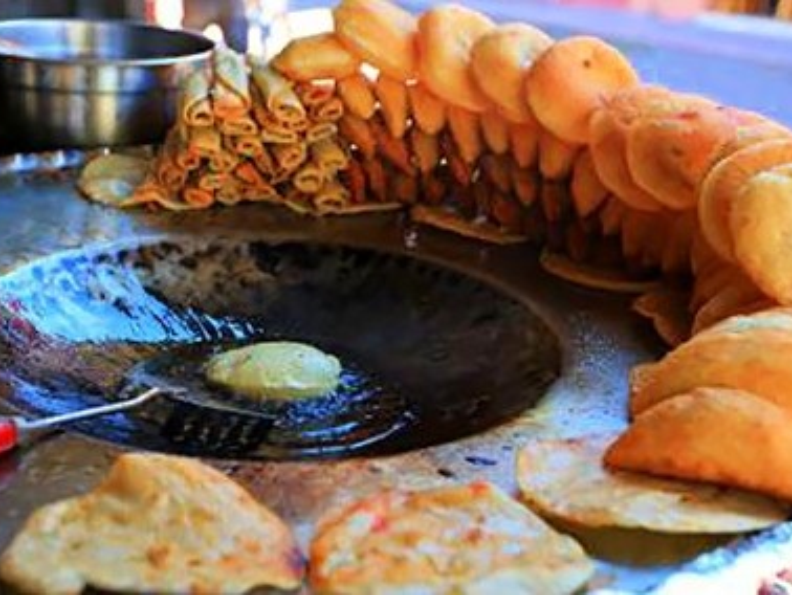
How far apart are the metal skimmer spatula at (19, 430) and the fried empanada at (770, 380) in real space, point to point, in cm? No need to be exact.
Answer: about 43 centimetres
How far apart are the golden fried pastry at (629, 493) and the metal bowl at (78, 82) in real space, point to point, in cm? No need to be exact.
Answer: about 83 centimetres
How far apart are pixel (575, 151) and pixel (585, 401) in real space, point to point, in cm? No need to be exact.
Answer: about 29 centimetres
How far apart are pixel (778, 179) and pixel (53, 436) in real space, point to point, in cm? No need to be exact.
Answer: about 47 centimetres
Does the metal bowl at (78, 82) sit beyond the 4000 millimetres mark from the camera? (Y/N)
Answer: N
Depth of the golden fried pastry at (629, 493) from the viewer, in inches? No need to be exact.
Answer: about 44 inches
